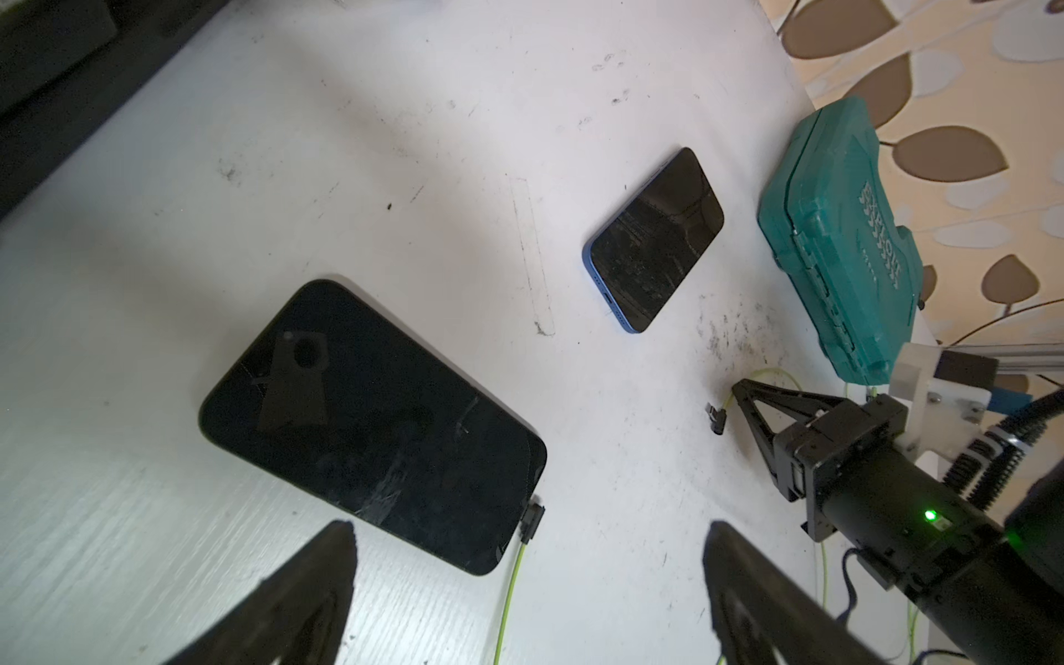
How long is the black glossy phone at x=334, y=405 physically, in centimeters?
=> 14.6 cm.
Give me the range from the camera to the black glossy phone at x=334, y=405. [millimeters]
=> 158 mm.
